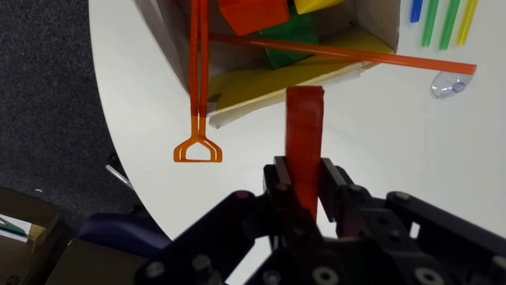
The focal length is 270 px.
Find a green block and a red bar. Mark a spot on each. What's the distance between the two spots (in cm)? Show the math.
Green block: pixel (296, 29), depth ~ 25.1 cm
Red bar: pixel (304, 126), depth ~ 15.1 cm
Difference in the image plane ~ 9.7 cm
Depth difference = 25.1 - 15.1 = 10.0 cm
Straight-line distance = sqrt(difference in the image plane**2 + depth difference**2) = sqrt(9.7**2 + 10.0**2) = 13.9 cm
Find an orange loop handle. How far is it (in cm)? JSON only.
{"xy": [197, 135], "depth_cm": 24.9}
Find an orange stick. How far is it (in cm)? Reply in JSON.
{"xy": [395, 59], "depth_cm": 21.0}
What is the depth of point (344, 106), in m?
0.354
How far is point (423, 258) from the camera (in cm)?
7.6
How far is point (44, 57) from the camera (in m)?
1.043
